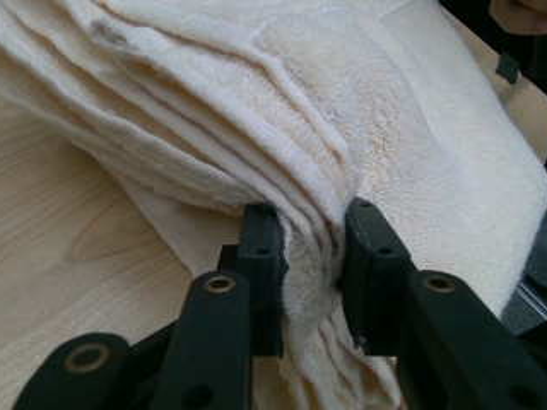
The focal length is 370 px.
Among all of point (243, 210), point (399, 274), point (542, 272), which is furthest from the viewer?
point (542, 272)

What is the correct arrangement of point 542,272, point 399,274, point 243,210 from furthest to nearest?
point 542,272 > point 243,210 > point 399,274

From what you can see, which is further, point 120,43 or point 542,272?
point 542,272

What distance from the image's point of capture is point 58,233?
12.3 cm

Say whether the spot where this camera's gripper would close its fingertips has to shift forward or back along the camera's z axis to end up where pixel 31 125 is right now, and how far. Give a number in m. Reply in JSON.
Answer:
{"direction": "forward", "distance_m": 0.025}

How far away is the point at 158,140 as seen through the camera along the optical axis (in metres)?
0.088

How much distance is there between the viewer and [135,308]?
120 mm

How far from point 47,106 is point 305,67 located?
0.217ft

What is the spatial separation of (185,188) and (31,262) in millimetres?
59

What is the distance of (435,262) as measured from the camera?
12.2 centimetres

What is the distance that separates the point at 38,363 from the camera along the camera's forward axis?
0.338 feet

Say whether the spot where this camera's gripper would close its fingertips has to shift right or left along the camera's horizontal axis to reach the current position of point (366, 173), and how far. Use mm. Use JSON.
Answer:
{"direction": "right", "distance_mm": 19}

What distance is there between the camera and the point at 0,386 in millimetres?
98

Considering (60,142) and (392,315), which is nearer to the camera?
(392,315)

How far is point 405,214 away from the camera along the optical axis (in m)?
0.120

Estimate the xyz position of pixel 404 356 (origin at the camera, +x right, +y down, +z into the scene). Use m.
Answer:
(0.025, 0.029, 0.072)

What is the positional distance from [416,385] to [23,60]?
0.355 feet

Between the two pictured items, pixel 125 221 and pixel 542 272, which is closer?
pixel 125 221

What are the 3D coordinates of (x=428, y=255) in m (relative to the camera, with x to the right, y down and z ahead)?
(0.051, 0.016, 0.122)

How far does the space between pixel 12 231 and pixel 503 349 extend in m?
0.134

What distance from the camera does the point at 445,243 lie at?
0.128 meters

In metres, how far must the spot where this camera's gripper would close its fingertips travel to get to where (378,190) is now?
0.027

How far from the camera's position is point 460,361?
0.051 meters

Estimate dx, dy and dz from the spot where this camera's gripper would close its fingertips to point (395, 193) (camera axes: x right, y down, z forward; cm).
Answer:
(3.0, -1.1, 0.5)

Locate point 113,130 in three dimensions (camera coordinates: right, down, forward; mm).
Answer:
(-38, -18, 89)

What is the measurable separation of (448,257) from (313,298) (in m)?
0.061
